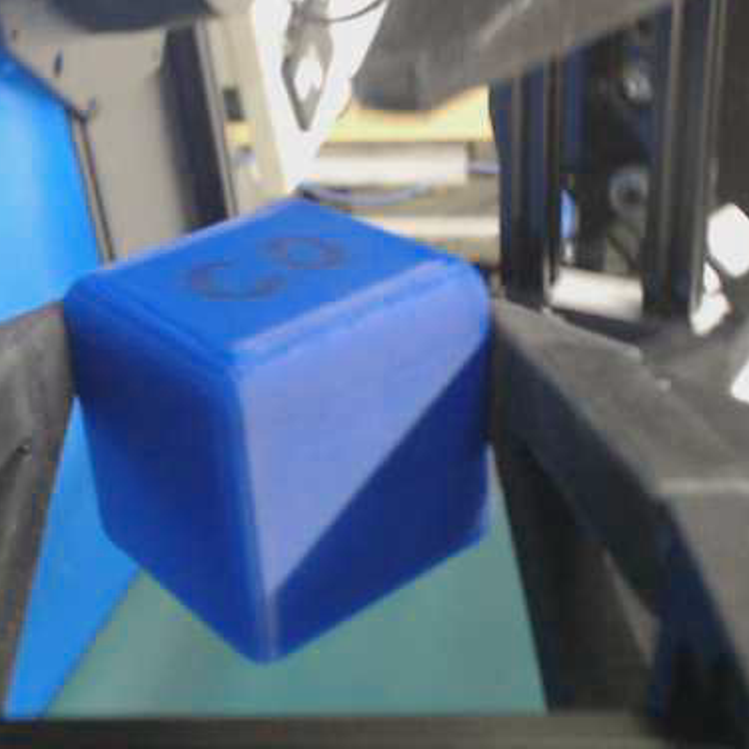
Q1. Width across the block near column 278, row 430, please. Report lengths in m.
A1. 0.050 m

